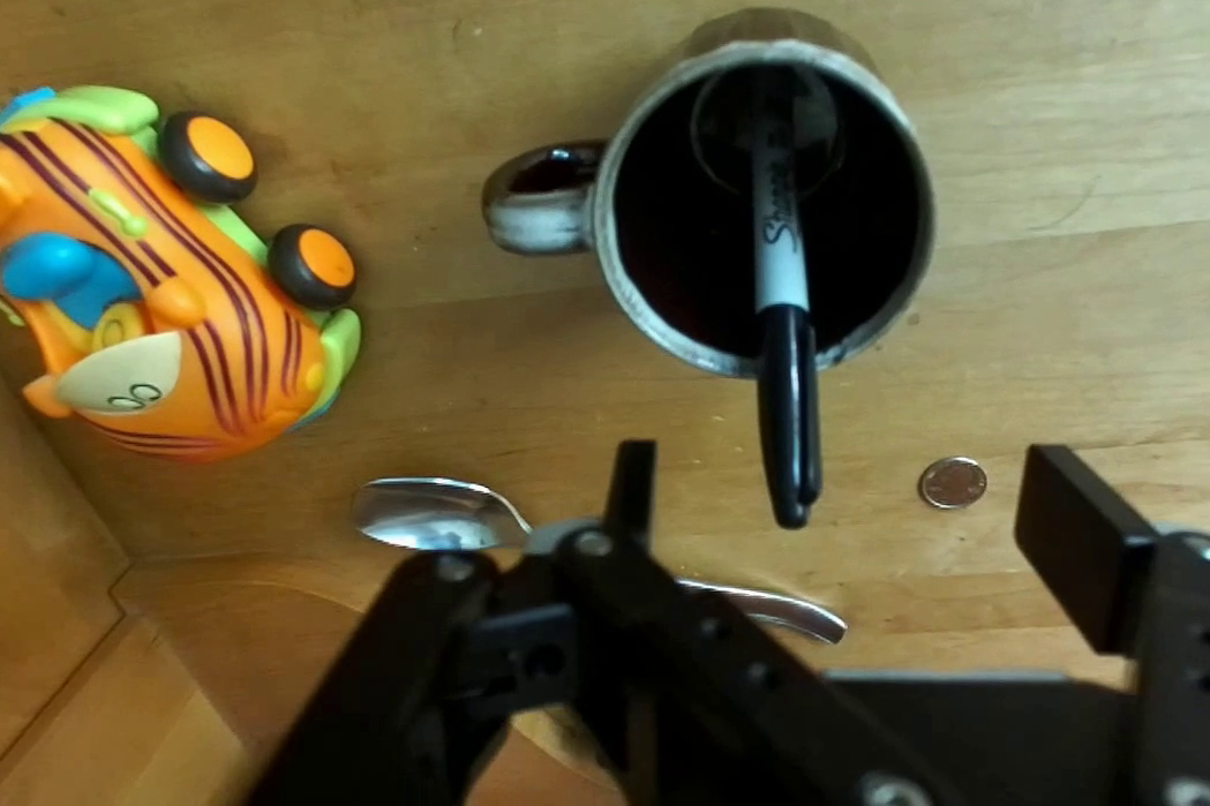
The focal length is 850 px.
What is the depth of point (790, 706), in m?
0.082
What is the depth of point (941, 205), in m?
0.263
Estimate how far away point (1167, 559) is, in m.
0.117
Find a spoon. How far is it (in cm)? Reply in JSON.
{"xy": [434, 516], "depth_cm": 33.0}
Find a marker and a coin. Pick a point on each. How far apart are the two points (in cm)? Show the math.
Marker: at (781, 246), depth: about 20.0 cm
Coin: at (952, 482), depth: about 31.9 cm
Offset in the image plane: about 10.4 cm
Depth offset = 31.9 - 20.0 = 11.9 cm
Straight-line distance = sqrt(offset in the image plane^2 + depth offset^2) = sqrt(10.4^2 + 11.9^2) = 15.8 cm
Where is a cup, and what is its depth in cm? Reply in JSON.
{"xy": [919, 223], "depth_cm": 18.1}
